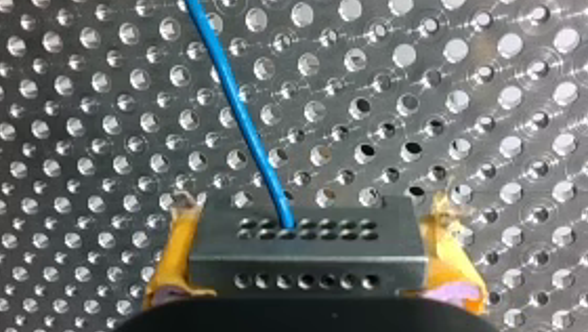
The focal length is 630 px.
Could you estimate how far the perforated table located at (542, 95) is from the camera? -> The camera is 9.6 inches from the perforated table located at (542, 95).
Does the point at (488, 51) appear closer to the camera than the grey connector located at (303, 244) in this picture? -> No.
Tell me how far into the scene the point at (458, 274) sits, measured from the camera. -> Somewhere near 4.6 inches.
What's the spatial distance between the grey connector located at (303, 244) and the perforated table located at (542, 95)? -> I'd say 6.4 inches.
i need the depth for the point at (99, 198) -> About 12.5 inches from the camera.
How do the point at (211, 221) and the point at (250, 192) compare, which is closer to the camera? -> The point at (211, 221), by the look of it.
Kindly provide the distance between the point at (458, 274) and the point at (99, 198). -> Looks like 9.4 inches.
